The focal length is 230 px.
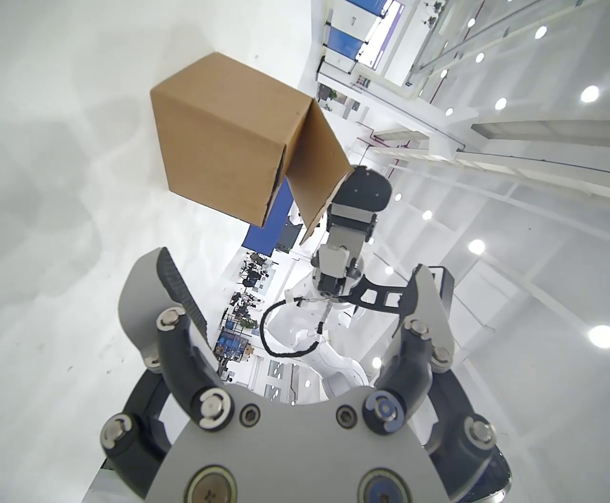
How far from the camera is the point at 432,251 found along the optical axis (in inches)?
337.70

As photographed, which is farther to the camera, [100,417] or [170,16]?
[100,417]

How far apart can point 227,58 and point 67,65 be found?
0.411ft

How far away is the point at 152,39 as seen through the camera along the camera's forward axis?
0.10 metres

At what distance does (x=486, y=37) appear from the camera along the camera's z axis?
4124mm

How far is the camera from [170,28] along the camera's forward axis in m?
0.11

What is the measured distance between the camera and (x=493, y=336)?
265.21 inches

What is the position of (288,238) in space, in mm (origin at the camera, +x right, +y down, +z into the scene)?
(-293, -621, 7404)

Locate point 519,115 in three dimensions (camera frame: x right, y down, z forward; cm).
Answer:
(578.5, -371.2, 540.3)

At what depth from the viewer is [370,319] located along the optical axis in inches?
342.52

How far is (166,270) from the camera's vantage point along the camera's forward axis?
0.09m

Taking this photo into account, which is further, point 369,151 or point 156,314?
point 369,151

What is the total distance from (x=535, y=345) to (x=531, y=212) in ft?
13.68

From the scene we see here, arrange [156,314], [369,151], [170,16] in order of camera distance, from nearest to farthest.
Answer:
1. [156,314]
2. [170,16]
3. [369,151]

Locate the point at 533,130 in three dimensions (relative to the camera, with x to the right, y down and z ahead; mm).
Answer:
(6474, -3478, 5632)

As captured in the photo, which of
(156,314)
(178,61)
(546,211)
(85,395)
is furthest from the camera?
(546,211)

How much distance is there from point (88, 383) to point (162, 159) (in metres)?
0.18

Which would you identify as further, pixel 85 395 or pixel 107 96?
pixel 85 395

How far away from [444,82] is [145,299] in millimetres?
10269

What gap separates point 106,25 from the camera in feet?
0.25

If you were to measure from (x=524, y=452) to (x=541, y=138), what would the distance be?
827.2 cm

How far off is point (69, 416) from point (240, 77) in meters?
0.28

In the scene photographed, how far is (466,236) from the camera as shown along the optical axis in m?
8.31
